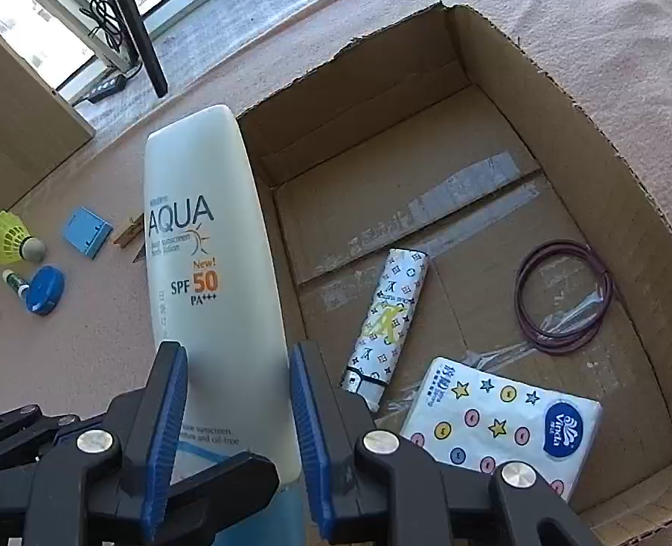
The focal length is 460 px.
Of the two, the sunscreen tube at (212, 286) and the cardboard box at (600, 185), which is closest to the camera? The sunscreen tube.
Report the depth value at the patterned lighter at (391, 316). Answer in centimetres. 22.1 cm.
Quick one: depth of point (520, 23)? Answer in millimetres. 276 mm.
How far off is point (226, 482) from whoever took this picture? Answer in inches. 4.2 in.
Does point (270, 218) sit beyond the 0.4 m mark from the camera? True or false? False.
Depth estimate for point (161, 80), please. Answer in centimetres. 43.0 cm.
